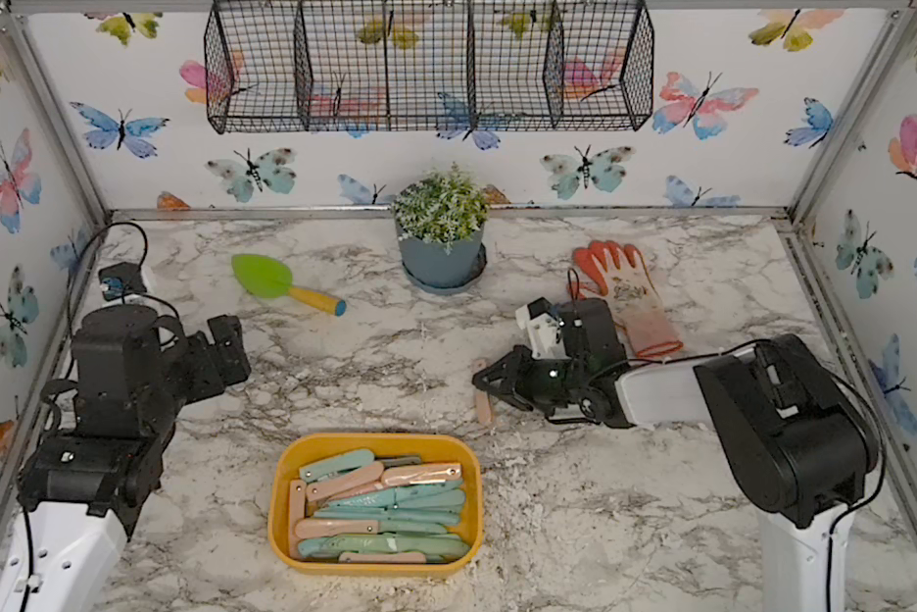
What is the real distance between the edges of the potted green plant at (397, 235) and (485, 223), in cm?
12.3
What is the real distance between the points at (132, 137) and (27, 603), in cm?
84.6
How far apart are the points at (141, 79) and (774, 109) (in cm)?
94.9
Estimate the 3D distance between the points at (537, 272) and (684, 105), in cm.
33.7
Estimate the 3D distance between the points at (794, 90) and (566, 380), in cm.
59.0
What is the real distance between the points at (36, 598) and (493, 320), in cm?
73.7
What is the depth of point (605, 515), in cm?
90.9
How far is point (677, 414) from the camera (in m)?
0.701
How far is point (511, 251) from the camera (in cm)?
118.8
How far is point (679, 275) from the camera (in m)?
1.158
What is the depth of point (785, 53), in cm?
104.6
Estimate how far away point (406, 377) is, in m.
1.032
